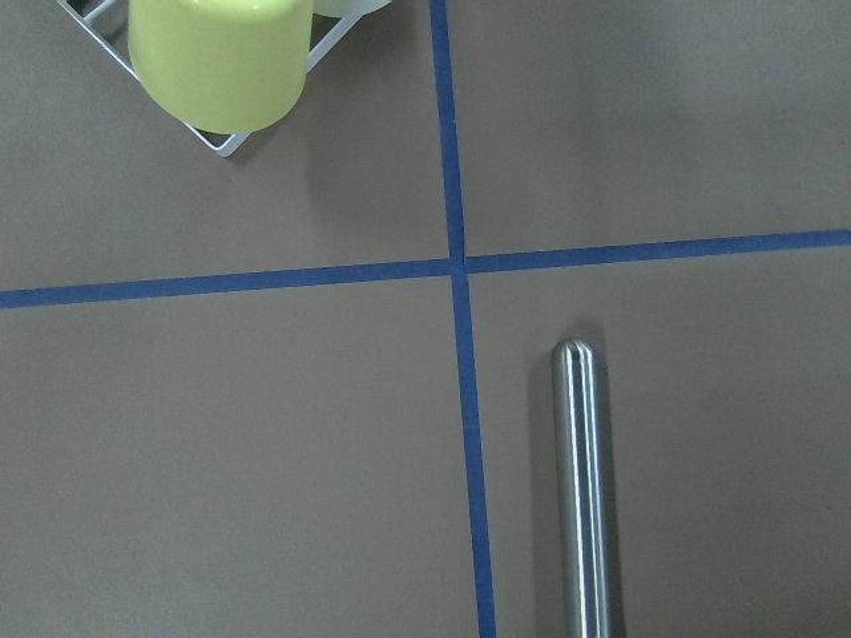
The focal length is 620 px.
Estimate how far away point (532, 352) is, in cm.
35.9
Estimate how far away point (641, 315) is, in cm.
36.1
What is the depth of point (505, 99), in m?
0.360
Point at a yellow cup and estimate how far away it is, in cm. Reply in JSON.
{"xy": [222, 63], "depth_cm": 22.8}
